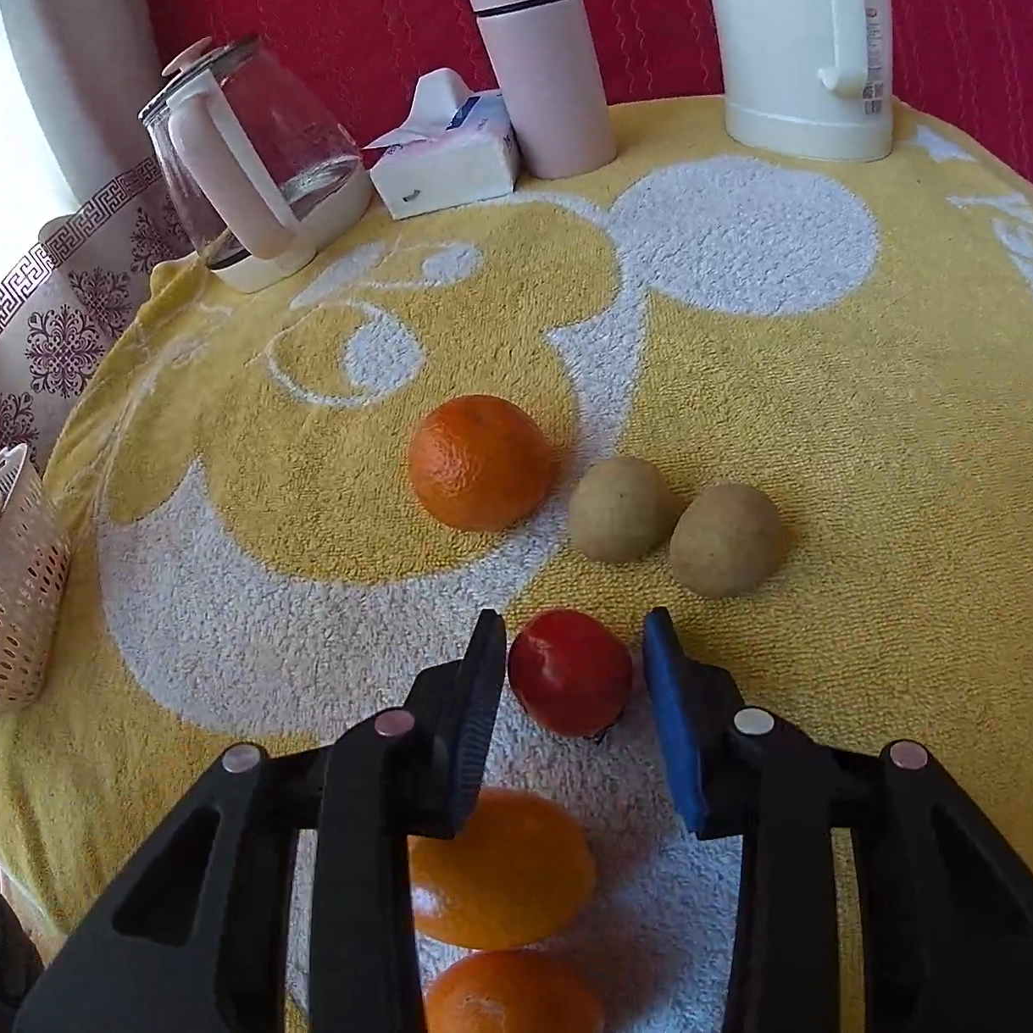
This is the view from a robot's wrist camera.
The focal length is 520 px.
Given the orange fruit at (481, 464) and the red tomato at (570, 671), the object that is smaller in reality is the red tomato.
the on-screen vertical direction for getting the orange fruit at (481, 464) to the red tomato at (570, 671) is down
